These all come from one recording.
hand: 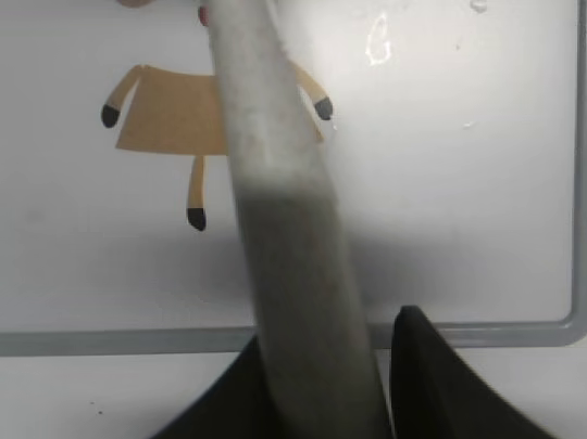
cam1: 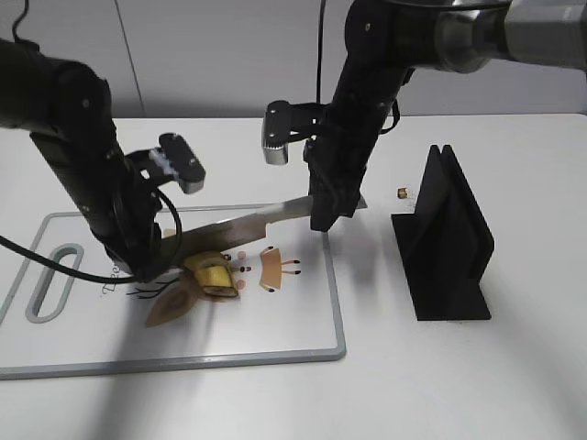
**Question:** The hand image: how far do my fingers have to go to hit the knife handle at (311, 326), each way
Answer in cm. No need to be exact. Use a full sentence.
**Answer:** The gripper-frame move from the fingertips to the knife handle at (311, 326) is 1 cm left, 2 cm up and 3 cm back.

